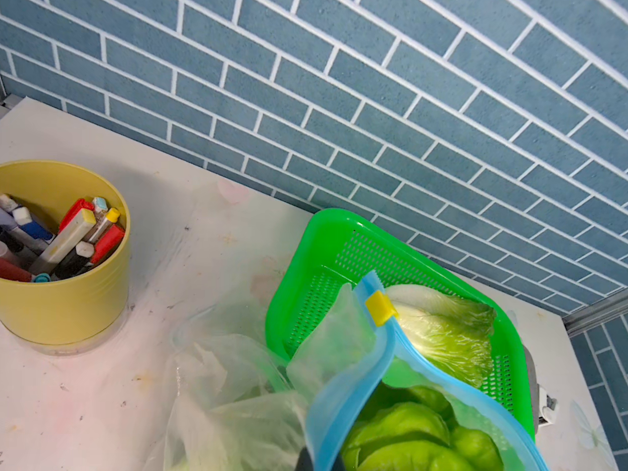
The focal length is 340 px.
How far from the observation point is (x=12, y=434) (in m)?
0.300

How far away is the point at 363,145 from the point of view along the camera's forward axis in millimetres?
526

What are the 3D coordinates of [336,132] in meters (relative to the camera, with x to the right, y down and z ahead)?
(0.034, -0.142, 0.516)

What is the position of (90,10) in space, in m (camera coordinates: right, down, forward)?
(-0.274, -0.258, 0.438)

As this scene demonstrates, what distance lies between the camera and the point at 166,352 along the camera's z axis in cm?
38.8

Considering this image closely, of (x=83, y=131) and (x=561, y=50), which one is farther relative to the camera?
(x=83, y=131)

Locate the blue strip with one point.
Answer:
[343, 406]

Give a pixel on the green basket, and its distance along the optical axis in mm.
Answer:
[318, 271], 544 mm

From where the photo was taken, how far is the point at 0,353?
1.083ft

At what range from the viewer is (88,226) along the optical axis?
0.292m

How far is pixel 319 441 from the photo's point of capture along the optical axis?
81mm

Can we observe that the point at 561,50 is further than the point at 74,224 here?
Yes

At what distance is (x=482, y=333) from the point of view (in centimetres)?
45.1

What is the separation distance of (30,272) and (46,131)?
28.9 centimetres

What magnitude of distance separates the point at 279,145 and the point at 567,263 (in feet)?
1.995

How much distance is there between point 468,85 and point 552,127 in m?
0.141

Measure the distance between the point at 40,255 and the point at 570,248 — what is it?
0.806m

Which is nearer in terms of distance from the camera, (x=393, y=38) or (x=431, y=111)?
(x=393, y=38)

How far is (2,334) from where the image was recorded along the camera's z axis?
34.0cm
